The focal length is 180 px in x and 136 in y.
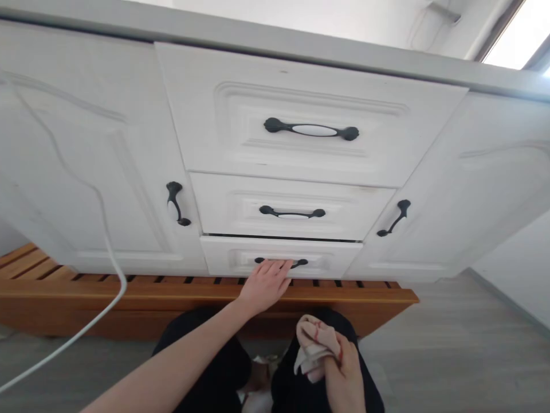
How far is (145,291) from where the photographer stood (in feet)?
1.843

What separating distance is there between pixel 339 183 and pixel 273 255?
0.974 feet

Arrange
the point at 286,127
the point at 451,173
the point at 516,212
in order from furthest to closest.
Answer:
1. the point at 516,212
2. the point at 451,173
3. the point at 286,127

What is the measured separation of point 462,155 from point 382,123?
188 mm

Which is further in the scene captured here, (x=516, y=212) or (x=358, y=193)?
(x=516, y=212)

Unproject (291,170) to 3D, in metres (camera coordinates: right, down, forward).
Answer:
(0.030, -0.084, 0.306)

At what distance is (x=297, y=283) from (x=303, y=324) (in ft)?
0.953

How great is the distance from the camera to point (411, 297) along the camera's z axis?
56.7cm

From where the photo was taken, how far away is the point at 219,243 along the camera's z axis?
46.2cm

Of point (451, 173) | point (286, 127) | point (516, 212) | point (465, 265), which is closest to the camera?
point (286, 127)

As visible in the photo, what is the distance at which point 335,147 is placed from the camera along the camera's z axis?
0.266 m

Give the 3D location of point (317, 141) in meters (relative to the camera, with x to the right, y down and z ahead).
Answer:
(0.065, -0.130, 0.260)

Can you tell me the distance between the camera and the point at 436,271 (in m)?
0.576

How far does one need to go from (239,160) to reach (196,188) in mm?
118

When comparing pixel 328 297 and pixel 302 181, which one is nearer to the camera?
pixel 302 181

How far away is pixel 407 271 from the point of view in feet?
1.879

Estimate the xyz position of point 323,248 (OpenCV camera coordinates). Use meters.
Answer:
(0.129, 0.145, 0.455)

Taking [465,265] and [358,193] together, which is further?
[465,265]

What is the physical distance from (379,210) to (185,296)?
2.013ft

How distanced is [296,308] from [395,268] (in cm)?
37.5

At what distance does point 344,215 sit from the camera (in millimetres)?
385

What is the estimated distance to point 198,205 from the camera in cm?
38.4

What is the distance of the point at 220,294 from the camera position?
555mm
